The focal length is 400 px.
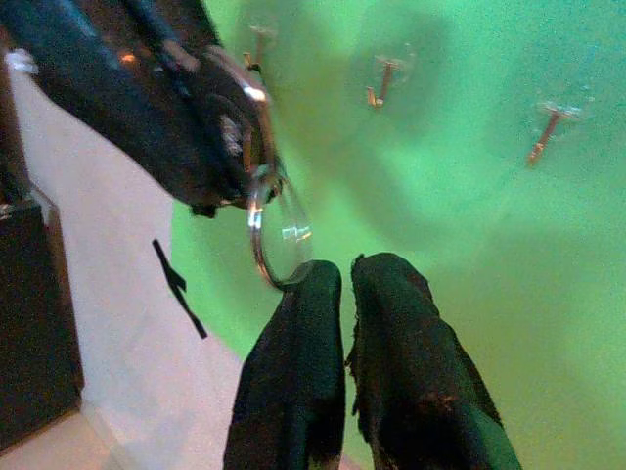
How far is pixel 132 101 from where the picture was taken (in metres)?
0.065

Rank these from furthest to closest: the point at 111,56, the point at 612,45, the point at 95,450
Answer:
1. the point at 95,450
2. the point at 612,45
3. the point at 111,56

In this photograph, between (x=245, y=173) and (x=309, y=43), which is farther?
(x=309, y=43)

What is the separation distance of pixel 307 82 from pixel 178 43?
0.631 ft

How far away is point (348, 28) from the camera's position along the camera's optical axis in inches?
8.63

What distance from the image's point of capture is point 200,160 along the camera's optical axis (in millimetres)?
71

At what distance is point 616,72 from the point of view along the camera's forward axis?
156 mm

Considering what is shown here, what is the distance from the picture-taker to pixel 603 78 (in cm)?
15.9

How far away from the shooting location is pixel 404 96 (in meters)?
0.211

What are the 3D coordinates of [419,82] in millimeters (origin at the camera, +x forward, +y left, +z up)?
(204, -57, 78)

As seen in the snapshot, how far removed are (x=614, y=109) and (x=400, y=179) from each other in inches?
4.00

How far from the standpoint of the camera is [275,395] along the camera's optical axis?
6.1 centimetres

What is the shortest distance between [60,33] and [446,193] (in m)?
0.190

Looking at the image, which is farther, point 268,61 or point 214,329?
point 214,329

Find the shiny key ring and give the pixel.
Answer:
[276, 228]

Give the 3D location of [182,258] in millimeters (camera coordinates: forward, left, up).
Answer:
(410, 133, -27)

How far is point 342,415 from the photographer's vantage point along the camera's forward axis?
6.7cm

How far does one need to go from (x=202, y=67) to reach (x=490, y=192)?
0.175m
